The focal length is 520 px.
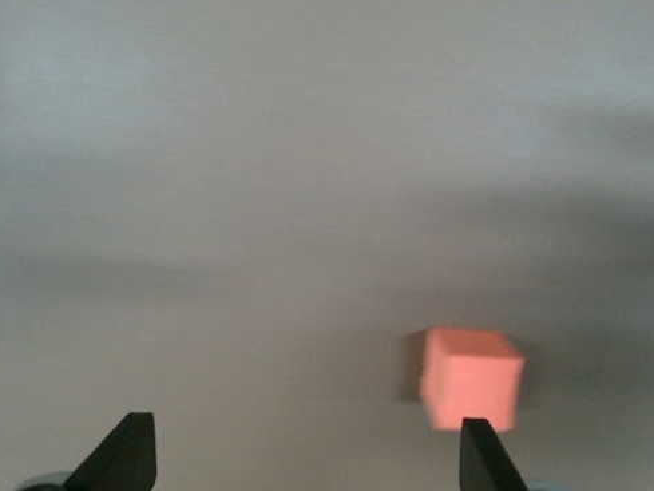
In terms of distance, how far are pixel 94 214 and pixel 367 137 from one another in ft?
0.761

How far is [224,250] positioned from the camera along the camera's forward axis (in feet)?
1.430

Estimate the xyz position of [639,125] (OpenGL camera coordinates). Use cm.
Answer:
(25.7, 9.9, -41.6)

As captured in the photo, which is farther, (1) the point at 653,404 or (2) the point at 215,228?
(1) the point at 653,404

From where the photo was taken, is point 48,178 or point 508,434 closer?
point 48,178

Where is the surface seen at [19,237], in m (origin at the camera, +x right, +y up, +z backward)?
(-0.254, 0.007, -0.433)

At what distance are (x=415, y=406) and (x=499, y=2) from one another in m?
0.345

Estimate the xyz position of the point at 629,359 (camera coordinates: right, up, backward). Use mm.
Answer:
(274, -103, -458)

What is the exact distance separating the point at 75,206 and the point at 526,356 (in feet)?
1.334

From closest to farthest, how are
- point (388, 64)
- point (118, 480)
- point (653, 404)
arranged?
point (118, 480), point (388, 64), point (653, 404)

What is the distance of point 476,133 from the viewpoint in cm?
41.7

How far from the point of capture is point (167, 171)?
42.2 centimetres

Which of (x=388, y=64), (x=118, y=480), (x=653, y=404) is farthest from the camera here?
(x=653, y=404)

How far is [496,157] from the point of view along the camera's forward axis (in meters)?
0.421

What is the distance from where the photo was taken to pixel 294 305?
44.6 centimetres

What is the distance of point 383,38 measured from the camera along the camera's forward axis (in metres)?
0.402

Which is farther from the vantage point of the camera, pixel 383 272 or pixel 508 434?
pixel 508 434

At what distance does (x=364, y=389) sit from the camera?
1.516 ft

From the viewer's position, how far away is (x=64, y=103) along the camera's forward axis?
0.411 meters

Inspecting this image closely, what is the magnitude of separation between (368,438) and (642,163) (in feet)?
1.103

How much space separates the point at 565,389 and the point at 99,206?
0.436m

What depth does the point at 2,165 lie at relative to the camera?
1.381 ft

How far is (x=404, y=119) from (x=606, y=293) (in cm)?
23.4
